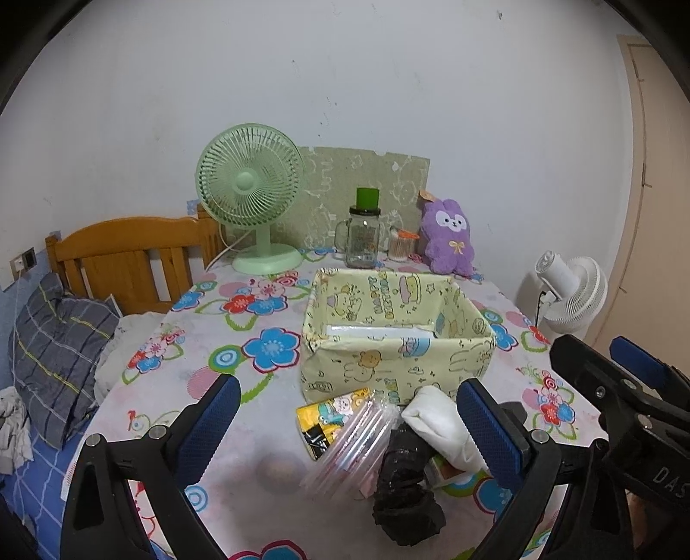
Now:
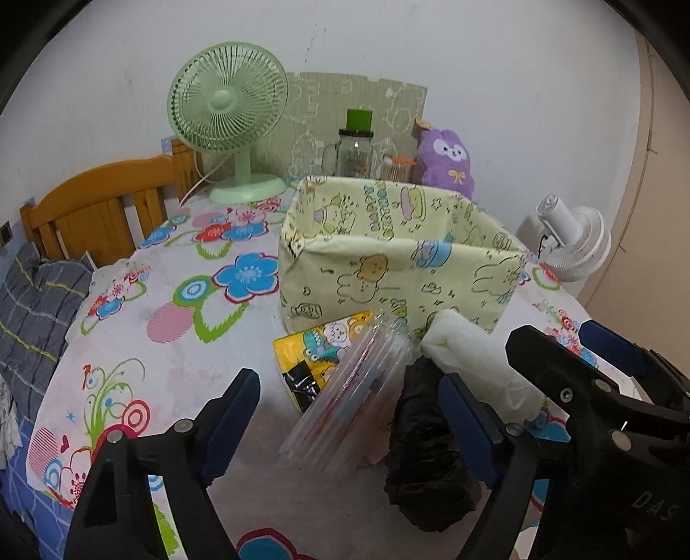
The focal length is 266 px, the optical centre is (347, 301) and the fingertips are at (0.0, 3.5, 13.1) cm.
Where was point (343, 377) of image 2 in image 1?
[346, 437]
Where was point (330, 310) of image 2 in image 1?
[339, 387]
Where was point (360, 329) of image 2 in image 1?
[360, 402]
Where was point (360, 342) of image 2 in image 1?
[358, 412]
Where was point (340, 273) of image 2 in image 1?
[345, 362]
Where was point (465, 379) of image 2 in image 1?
[430, 441]
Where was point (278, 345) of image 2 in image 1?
[300, 412]
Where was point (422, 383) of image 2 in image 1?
[401, 442]
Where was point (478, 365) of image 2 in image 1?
[442, 430]
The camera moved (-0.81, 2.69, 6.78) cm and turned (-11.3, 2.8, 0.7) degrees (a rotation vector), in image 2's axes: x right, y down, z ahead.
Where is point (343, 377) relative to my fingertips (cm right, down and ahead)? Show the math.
Same point in image 1: (346, 437)
Lens distortion: small
With the camera's turn undone = (346, 437) rotated by (11.3, -2.8, -0.7) degrees = (335, 376)
Parallax in x = 335 − 343 = -8 px, too small to triangulate
Depth by eye ≈ 15.3 cm
Right of the camera = (x − centre x) × depth / focal length = (343 − 347) × 15.3 / 266 = -0.2 cm
Down from the camera = (y − centre y) × depth / focal length = (377 − 301) × 15.3 / 266 = 4.4 cm
From the fingertips = (right, down, depth) − fingertips = (-0.2, 4.4, 15.3) − (0.0, 3.5, 13.1) = (-0.2, 0.9, 2.2) cm
Would closing now pinch that exact spot? no
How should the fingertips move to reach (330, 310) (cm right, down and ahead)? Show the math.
Same point in image 1: (339, 387)
Lens distortion: too large to triangulate
Depth by eye ≈ 19.9 cm
Right of the camera = (x − centre x) × depth / focal length = (330 − 347) × 19.9 / 266 = -1.3 cm
Down from the camera = (y − centre y) × depth / focal length = (310 − 301) × 19.9 / 266 = 0.7 cm
From the fingertips = (right, down, depth) − fingertips = (-1.3, 0.7, 19.9) − (0.0, 3.5, 13.1) = (-1.3, -2.8, 6.8) cm
Would closing now pinch that exact spot? no
